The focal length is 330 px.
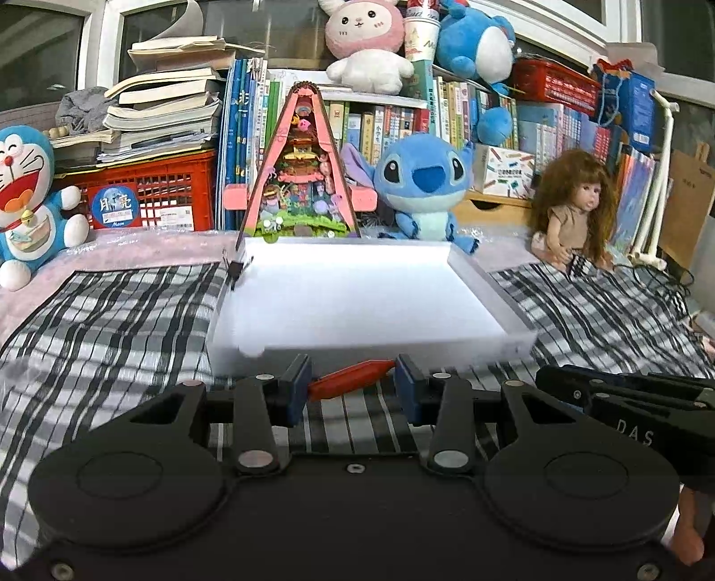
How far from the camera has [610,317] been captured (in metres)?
0.37

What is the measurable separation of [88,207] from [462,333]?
0.63 m

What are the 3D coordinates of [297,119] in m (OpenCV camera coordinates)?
(-0.075, -0.210, 0.392)

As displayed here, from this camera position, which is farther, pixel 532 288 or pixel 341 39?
pixel 341 39

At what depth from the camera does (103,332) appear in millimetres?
263

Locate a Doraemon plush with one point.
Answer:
(27, 201)

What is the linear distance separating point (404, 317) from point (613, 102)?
2.610ft

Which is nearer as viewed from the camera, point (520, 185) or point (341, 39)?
point (341, 39)

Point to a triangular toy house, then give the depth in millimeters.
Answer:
(300, 170), 436 millimeters

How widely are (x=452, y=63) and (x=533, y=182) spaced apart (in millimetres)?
289

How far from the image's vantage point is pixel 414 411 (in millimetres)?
97

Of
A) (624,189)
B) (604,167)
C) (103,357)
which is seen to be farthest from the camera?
(624,189)

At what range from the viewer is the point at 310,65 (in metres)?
0.68

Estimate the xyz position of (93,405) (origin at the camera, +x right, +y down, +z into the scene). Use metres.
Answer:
(-0.208, 0.098, 0.189)

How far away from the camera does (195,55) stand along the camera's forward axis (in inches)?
16.17

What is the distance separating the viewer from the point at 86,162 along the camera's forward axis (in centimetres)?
40.2

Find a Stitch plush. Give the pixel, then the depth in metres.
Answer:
(420,188), 0.452 metres

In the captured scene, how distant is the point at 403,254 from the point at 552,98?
0.51 m

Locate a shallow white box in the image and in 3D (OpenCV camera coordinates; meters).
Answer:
(371,349), at (0.012, 0.052, 0.256)

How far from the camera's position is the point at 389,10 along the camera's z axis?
1.607 feet

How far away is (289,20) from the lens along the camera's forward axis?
0.61 m
